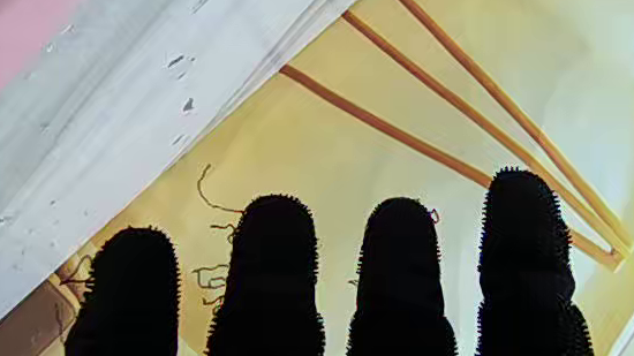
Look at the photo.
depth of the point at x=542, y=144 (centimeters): 60
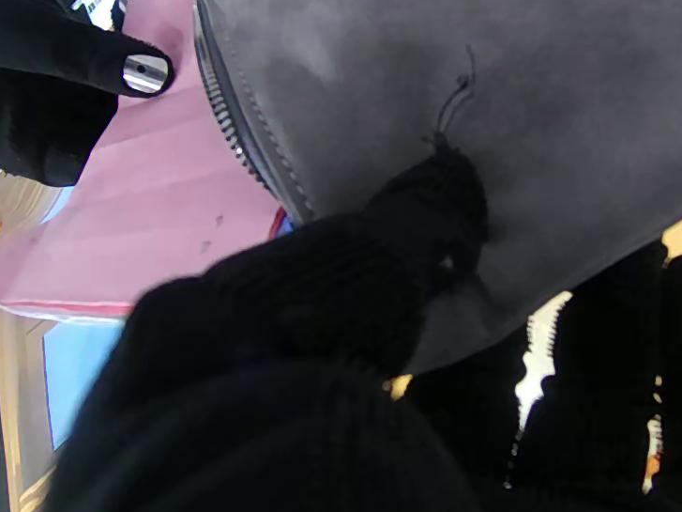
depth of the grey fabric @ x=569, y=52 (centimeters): 12
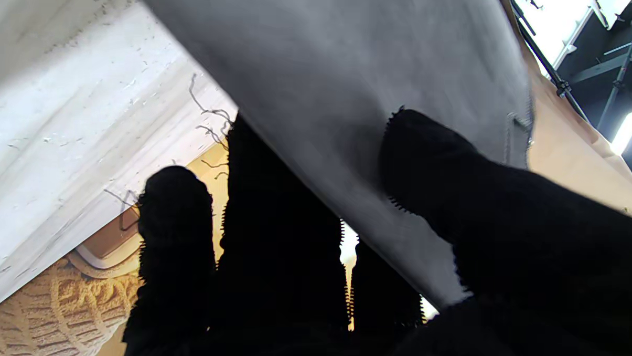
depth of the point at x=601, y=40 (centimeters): 431
